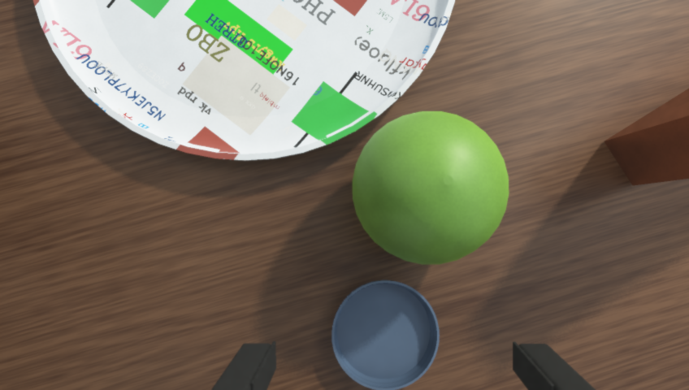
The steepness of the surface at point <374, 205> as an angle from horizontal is 52 deg.
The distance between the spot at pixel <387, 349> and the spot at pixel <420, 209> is 92 millimeters.
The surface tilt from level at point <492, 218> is 49 deg.
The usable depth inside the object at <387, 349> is 8 millimeters.
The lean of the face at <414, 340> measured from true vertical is 90 deg.
